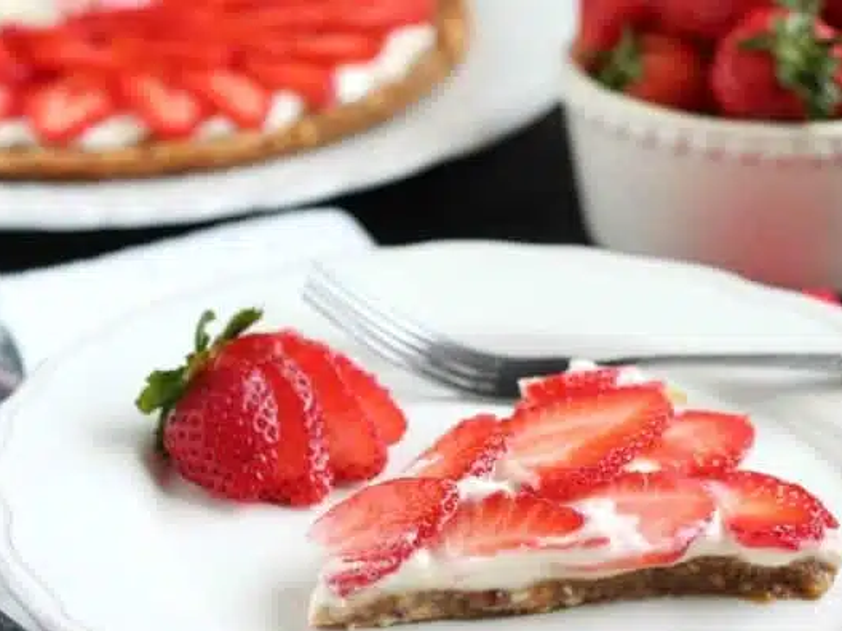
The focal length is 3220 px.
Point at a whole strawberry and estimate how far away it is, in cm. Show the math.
Position in the image: (240, 419)
Edge pixels: (184, 363), (320, 499)
Apparent span = sqrt((320 - 184)**2 + (499 - 363)**2) = 192 px
Actual span ~ 4.1 cm
Depth = focal length * actual span / apparent span = 3220 * 4.1 / 192 = 68.8 cm
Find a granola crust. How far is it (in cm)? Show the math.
Position in the image: (585, 591)
Edge pixels: (312, 615), (834, 572)
Apparent span = sqrt((834 - 312)**2 + (615 - 572)**2) = 524 px
Actual span ~ 10.5 cm
Depth = focal length * actual span / apparent span = 3220 * 10.5 / 524 = 64.5 cm
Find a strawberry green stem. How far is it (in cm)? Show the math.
Position in the image: (194, 365)
Edge pixels: (146, 414), (243, 309)
Apparent span = sqrt((243 - 146)**2 + (414 - 309)**2) = 143 px
Actual span ~ 3.1 cm
Depth = focal length * actual span / apparent span = 3220 * 3.1 / 143 = 69.8 cm
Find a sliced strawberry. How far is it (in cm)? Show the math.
Position in the image: (585, 438)
Edge pixels: (510, 465), (671, 406)
Apparent span = sqrt((671 - 510)**2 + (465 - 406)**2) = 171 px
Actual span ~ 3.6 cm
Depth = focal length * actual span / apparent span = 3220 * 3.6 / 171 = 67.8 cm
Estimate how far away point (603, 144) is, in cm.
85.0
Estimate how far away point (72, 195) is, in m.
0.89
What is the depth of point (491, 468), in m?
0.67
